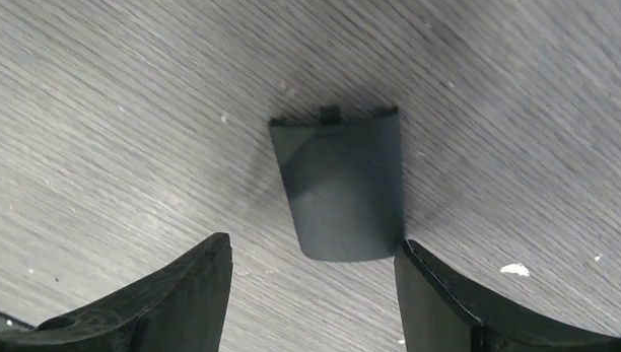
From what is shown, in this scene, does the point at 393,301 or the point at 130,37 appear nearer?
the point at 130,37

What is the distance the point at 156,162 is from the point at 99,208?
0.037 m

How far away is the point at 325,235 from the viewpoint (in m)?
0.152

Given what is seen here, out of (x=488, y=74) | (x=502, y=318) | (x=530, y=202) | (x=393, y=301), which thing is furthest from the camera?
(x=393, y=301)

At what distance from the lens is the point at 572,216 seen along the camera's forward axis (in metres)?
0.141

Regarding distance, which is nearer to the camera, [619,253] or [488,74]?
[488,74]

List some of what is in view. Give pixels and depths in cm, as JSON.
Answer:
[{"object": "small black cover plate", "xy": [340, 188], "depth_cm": 13.9}]

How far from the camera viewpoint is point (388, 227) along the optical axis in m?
0.149

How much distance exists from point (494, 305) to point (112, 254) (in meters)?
0.155

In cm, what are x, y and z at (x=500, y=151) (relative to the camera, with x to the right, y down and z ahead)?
(5.7, -0.7, 13.1)

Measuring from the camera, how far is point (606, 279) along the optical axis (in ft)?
0.511

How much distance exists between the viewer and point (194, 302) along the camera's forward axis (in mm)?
103

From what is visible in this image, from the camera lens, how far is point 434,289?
93 millimetres

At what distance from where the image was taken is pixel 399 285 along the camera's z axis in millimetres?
134

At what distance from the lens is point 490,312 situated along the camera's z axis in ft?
0.256

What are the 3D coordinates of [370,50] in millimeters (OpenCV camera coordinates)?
(16, -34, 119)

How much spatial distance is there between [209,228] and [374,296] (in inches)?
2.83

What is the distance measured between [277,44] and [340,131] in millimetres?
30
